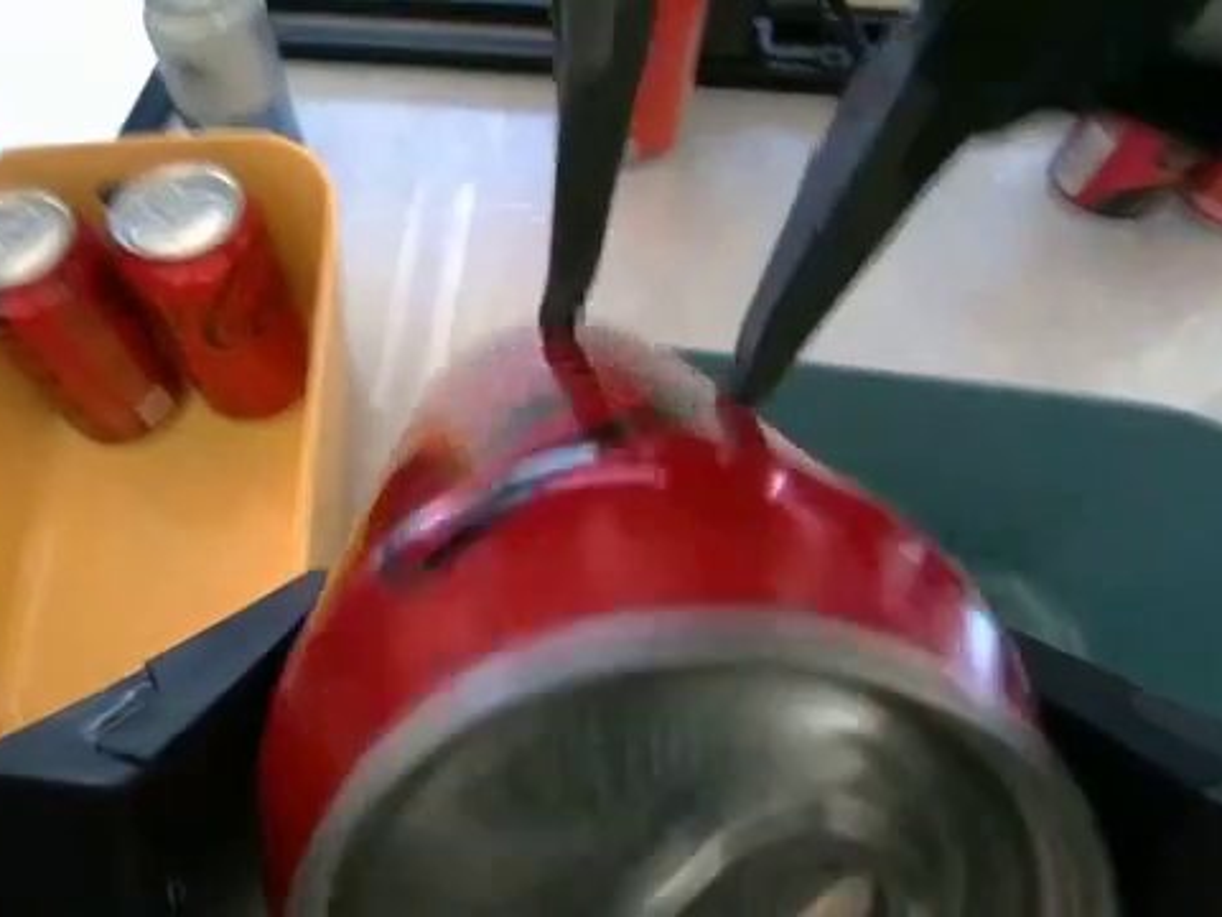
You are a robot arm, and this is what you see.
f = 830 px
wondering how long the red soda can at (199, 266) is
a: 52.2 cm
b: 106.6 cm
c: 25.5 cm
d: 12.5 cm
Answer: d: 12.5 cm
Can you tell me whether the red soda can at (199, 266) or the yellow bin is closer to the camera?
a: the red soda can
b: the yellow bin
Answer: a: the red soda can
Distance from the silver-topped soda can at (212, 36) to the yellow bin at (80, 548)?
a: 27.2 cm
b: 48.4 cm
c: 86.0 cm
d: 153.1 cm
Answer: a: 27.2 cm
Give your best guess for how wide the red soda can at (199, 266) is.
a: 10.3 cm
b: 3.1 cm
c: 5.7 cm
Answer: c: 5.7 cm
Looking at this photo, what's the depth of the silver-topped soda can at (212, 36)?
a: 21.5 cm
b: 42.6 cm
Answer: b: 42.6 cm
